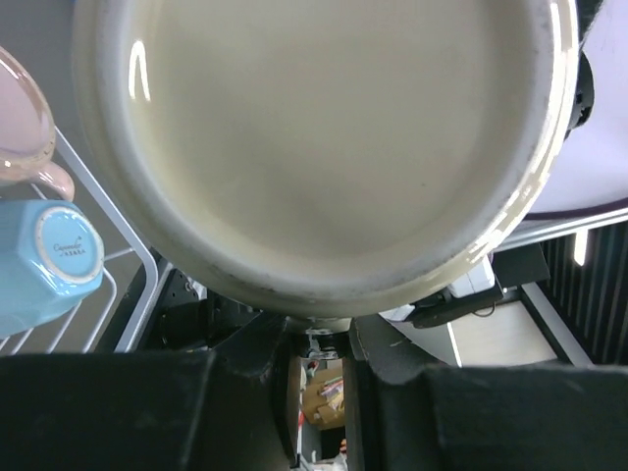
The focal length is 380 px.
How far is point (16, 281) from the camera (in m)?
0.194
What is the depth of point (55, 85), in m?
0.416
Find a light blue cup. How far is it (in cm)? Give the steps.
Pixel: (51, 247)
Edge pixels: (52, 200), (52, 320)
Apparent size = 320 - 200 = 120 px
Actual size: about 6.9 cm
Depth = focal length * actual size / apparent size = 380 * 6.9 / 120 = 21.9 cm
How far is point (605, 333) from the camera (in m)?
3.401
